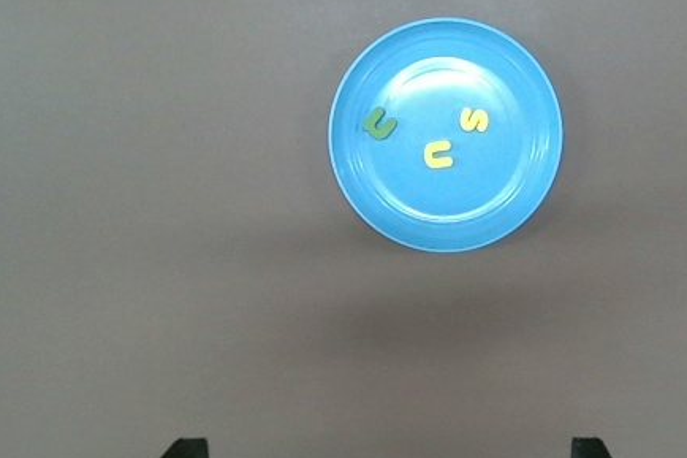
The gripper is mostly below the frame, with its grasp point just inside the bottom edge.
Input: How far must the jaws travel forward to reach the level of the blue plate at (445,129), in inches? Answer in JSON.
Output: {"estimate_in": 15.0}
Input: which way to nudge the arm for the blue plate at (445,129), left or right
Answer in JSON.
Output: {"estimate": "right"}
